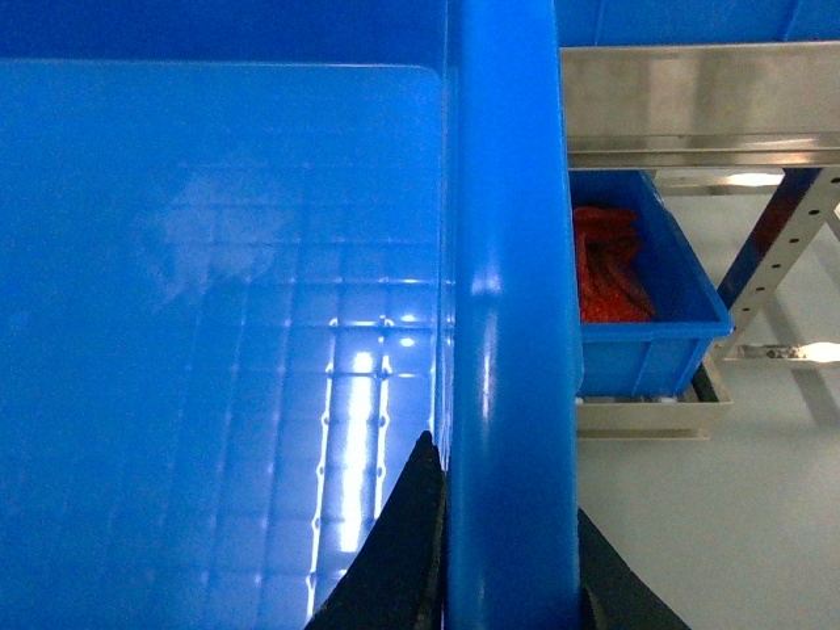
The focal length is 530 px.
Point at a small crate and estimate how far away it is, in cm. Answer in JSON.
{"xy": [631, 360], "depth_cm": 84.4}
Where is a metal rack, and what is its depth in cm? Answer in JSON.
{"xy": [756, 105], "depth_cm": 43.5}
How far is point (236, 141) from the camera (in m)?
0.270
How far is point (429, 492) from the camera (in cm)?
7.8
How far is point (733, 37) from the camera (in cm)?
39.8
